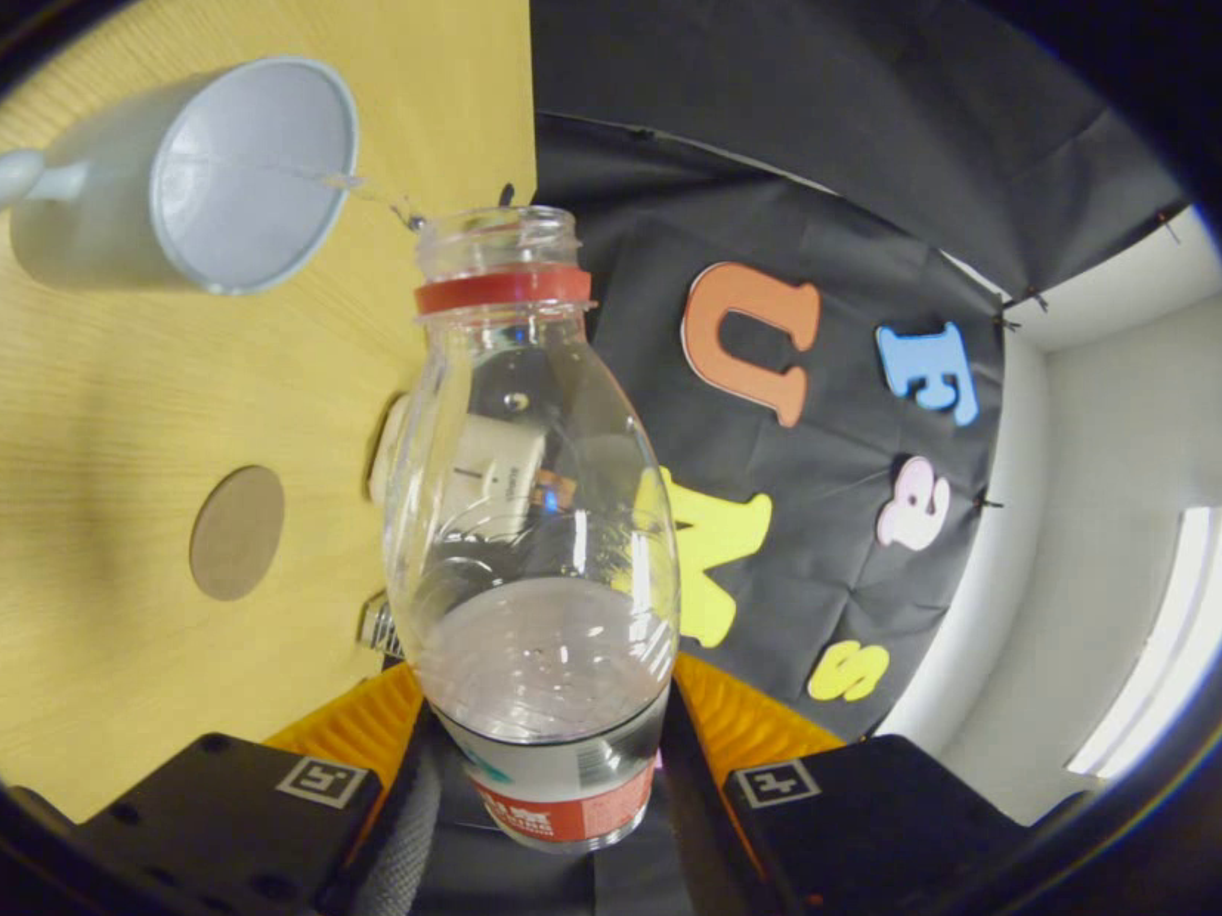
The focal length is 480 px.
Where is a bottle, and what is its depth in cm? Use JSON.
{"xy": [534, 508], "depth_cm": 8.1}
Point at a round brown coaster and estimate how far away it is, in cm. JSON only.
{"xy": [240, 532], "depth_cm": 30.8}
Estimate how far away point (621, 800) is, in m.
0.103
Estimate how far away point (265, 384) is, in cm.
29.7
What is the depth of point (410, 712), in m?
0.100
